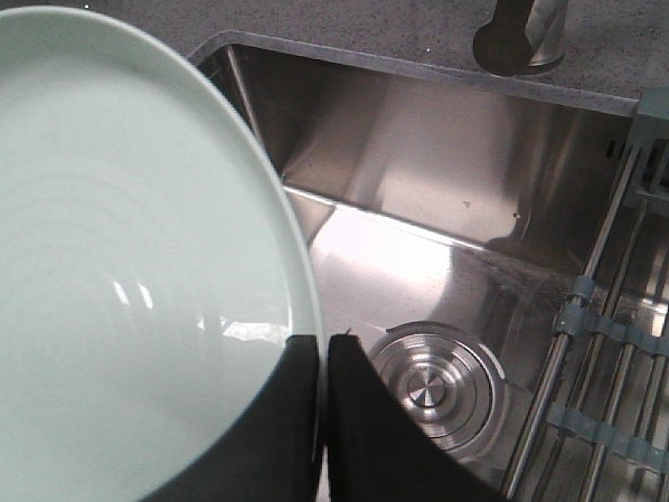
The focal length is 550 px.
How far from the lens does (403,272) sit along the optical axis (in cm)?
58.7

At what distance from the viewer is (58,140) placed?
0.170 metres

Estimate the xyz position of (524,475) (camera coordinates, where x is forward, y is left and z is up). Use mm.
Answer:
(264, -89, -105)

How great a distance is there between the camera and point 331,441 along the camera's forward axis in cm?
9.7

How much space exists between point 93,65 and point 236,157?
0.055 metres

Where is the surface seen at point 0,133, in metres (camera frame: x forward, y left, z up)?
(0.174, 0.106, 0.037)

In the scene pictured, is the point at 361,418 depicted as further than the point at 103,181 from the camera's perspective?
No

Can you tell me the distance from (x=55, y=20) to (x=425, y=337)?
1.453 ft

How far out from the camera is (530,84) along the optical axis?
0.414 metres

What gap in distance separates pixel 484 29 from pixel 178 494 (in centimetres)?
38.0

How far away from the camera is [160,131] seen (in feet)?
0.529

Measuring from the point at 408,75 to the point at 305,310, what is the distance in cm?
36.7

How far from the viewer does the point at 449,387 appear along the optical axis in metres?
0.504

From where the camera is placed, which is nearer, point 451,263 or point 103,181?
point 103,181

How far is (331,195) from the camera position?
652 mm

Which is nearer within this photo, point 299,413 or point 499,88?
point 299,413

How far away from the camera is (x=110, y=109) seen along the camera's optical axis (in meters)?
0.165
